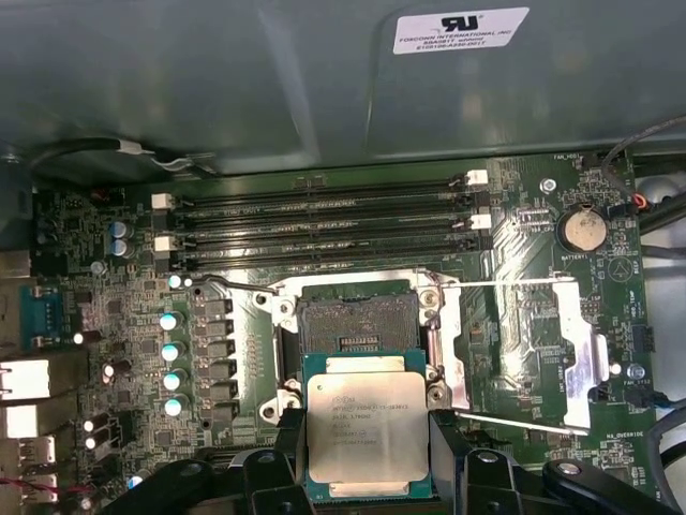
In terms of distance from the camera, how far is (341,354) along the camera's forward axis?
0.161 m

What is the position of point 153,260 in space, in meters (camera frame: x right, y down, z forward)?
(-0.094, -0.001, 0.214)

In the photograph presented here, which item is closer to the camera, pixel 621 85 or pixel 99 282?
pixel 621 85

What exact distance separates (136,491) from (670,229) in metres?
0.267

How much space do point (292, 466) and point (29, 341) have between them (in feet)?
0.544

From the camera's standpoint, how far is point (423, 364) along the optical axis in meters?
0.159

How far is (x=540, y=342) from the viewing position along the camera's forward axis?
209 mm

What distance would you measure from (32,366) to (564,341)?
24.6 cm

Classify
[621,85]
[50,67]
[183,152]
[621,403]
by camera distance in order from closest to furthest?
[50,67]
[621,85]
[183,152]
[621,403]

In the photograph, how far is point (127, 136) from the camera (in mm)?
164

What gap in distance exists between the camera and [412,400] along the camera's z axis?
15.4 cm

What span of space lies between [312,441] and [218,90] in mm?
122

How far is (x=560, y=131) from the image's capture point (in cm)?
18.7

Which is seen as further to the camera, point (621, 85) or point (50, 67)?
point (621, 85)

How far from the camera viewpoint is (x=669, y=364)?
220 mm

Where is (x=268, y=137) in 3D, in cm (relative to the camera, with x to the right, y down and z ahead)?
(-3.0, -5.1, 17.5)

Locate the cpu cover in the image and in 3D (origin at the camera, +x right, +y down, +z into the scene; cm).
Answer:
[579,354], at (9.2, 3.5, 16.2)

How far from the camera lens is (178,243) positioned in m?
0.201
